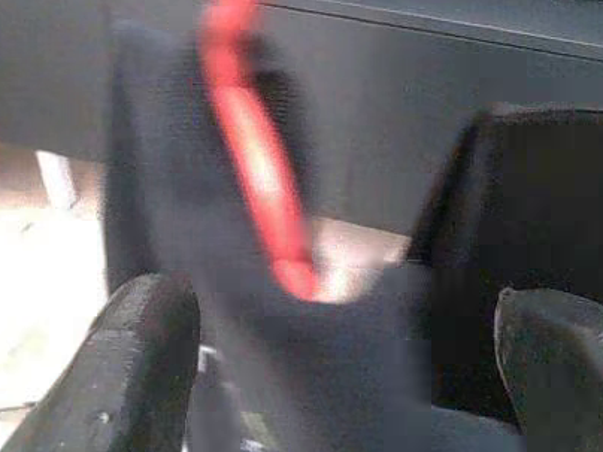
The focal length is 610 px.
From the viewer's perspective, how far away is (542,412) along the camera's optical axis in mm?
85

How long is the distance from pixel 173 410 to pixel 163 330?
0.010 metres

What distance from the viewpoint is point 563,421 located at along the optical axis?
0.079m

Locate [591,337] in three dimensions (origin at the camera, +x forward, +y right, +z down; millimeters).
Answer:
(76, 37, 14)

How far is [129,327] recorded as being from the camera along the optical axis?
0.248 feet

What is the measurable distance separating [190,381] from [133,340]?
0.054 feet

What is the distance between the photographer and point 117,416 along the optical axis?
0.200 feet

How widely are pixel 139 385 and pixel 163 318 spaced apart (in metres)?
0.015

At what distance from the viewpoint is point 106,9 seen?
85.9cm

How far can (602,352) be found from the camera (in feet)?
0.240

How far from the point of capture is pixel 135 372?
0.067 m

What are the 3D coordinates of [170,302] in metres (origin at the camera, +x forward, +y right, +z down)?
(0.086, -0.019, 0.011)

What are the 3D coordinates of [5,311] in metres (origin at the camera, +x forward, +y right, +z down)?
(1.040, -0.518, 0.150)

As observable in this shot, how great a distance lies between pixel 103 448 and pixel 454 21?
74.7 cm

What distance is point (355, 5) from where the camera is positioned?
0.747m

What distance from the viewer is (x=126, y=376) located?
0.216 feet
